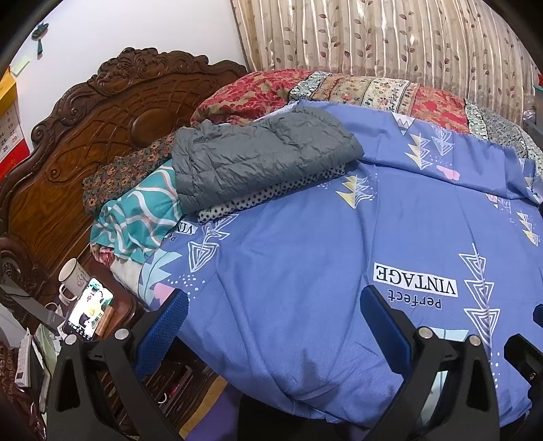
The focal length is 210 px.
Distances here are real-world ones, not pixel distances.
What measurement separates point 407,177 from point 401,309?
40.0 centimetres

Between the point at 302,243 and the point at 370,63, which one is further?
the point at 370,63

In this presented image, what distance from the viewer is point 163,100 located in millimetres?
744

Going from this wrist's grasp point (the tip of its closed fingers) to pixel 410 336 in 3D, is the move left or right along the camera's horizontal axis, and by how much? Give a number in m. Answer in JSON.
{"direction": "right", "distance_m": 0.058}

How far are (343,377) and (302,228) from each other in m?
0.297

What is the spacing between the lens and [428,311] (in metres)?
0.242

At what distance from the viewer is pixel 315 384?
8.34 inches

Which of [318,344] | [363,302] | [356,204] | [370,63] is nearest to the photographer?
[363,302]

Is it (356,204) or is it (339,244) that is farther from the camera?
(356,204)

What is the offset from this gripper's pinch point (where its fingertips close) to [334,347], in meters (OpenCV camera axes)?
(0.086, 0.125, 0.111)

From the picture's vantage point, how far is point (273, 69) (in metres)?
1.190

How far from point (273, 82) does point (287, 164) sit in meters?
0.539

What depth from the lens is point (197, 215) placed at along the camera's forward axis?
1.665 feet

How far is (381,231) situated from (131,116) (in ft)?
3.211

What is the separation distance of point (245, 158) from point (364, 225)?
0.984 feet

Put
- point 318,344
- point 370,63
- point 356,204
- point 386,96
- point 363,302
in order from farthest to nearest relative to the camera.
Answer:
point 370,63, point 386,96, point 356,204, point 318,344, point 363,302

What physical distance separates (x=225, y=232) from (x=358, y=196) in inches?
12.73

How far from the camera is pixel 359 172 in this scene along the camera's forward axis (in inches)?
21.20

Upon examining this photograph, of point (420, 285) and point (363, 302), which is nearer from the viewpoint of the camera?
point (363, 302)

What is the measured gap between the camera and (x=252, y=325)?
0.975ft

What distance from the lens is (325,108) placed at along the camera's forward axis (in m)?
0.648

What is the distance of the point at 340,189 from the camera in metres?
0.507

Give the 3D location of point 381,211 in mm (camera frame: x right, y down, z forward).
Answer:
(241, -40, 411)

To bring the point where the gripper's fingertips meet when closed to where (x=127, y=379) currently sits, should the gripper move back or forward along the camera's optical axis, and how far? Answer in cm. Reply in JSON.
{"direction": "back", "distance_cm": 8.9}

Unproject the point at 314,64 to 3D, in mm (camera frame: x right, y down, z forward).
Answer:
(289, -1115, 1051)

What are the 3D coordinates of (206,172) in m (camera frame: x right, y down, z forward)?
(-0.151, -0.134, 0.449)

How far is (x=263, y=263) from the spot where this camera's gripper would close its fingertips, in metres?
0.255
